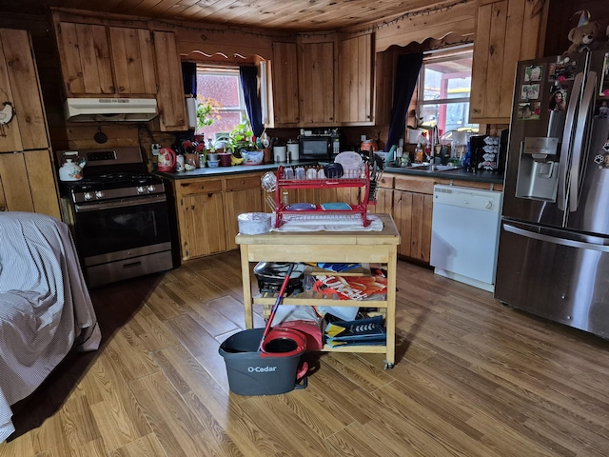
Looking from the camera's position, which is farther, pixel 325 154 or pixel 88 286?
pixel 325 154

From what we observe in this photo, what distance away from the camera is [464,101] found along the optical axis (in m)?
3.88

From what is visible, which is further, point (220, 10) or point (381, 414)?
point (220, 10)

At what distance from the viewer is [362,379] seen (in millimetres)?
2174

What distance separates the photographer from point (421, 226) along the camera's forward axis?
3.66 meters

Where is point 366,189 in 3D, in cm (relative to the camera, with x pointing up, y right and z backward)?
(19, 31, -207)

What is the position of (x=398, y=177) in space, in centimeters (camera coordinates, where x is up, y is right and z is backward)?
(47, 86, -377)

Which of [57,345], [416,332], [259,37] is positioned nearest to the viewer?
[57,345]

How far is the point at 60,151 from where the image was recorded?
3.67 meters

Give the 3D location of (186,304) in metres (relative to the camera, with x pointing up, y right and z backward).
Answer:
(-0.58, -0.91, -3.16)

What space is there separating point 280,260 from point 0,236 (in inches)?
60.7

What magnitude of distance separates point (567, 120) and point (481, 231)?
1.03 m

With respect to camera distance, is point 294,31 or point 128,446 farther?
point 294,31

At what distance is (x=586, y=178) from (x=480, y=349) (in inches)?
46.3

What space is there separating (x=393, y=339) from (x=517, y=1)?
2570 millimetres

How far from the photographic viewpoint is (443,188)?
11.0 feet

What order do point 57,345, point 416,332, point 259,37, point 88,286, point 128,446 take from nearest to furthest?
point 128,446 < point 57,345 < point 416,332 < point 88,286 < point 259,37

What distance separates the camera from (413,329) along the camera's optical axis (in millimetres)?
2678

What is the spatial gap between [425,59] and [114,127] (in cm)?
314

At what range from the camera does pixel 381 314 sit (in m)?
2.39

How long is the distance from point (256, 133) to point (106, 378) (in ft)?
10.7

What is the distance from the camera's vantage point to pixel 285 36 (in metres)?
4.50

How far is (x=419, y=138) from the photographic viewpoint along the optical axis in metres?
4.27
